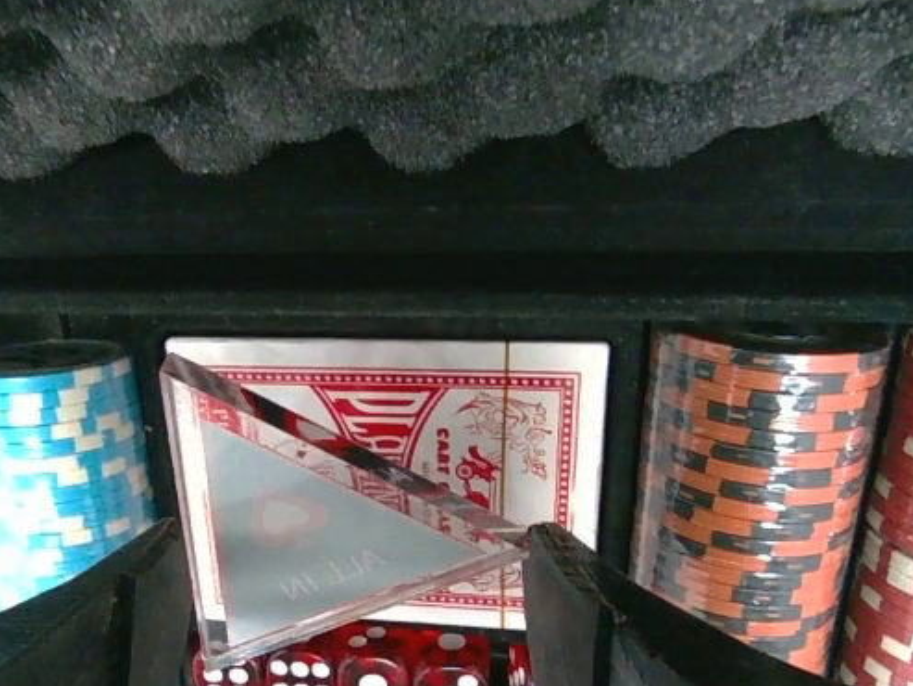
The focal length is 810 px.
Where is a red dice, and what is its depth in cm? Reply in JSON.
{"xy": [454, 655], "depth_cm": 18.3}
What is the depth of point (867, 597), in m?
0.153
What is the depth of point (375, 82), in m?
0.102
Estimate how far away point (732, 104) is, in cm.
10.9
